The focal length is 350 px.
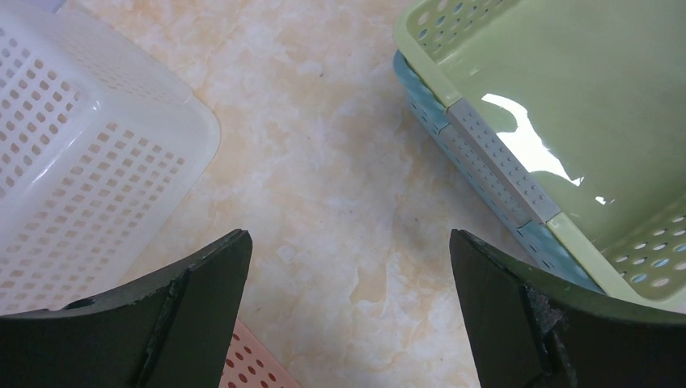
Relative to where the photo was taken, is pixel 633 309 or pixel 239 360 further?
pixel 239 360

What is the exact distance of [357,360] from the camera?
29.1cm

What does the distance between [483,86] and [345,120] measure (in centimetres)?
12.4

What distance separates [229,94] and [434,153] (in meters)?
0.207

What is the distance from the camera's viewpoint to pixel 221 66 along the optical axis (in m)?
0.352

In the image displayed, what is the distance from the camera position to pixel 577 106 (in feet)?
0.948

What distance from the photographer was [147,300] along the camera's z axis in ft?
0.248

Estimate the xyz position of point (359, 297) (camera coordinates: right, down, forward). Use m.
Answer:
(0.009, 0.089, 0.299)

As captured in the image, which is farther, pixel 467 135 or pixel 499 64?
pixel 499 64

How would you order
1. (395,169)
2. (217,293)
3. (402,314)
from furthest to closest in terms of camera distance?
(395,169) > (402,314) > (217,293)

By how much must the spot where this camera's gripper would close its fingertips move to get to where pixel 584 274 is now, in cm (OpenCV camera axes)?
(12.0, 2.2, 2.7)

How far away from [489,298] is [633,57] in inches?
12.02

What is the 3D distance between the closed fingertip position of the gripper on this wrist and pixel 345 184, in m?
0.169

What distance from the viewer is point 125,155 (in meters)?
0.279

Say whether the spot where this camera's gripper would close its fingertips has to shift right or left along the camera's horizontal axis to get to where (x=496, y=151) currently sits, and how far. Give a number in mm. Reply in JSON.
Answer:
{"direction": "right", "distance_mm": 79}

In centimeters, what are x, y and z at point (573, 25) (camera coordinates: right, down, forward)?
(19.4, -14.6, 29.9)

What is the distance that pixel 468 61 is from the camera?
0.982 ft

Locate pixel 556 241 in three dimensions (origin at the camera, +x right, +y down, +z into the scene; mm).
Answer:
(108, 24, 179)

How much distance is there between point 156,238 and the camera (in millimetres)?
332

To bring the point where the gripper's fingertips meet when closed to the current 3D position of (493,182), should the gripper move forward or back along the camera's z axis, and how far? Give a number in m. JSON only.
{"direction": "forward", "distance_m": 0.065}

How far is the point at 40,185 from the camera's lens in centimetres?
24.6

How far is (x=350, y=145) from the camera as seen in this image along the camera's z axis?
321mm

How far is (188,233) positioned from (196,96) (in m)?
0.137

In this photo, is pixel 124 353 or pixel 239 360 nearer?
pixel 124 353

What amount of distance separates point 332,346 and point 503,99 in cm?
25.4

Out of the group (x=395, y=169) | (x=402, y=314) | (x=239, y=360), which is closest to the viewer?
(x=239, y=360)

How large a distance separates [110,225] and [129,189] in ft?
0.124
